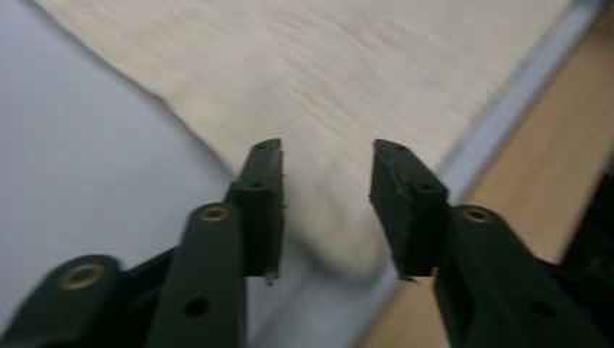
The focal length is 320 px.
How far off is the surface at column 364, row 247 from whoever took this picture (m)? 0.125
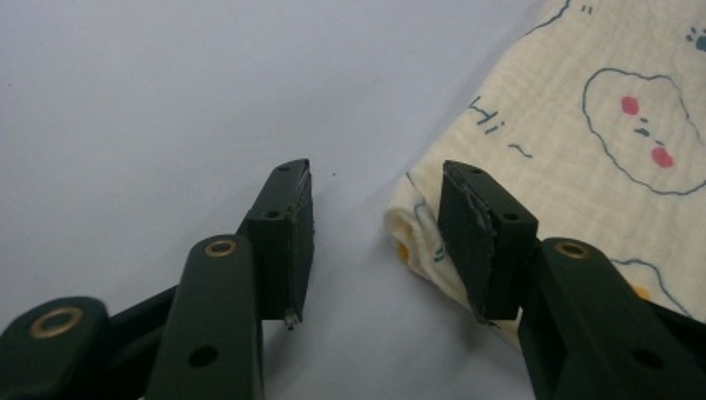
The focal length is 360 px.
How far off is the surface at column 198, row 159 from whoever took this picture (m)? 0.118
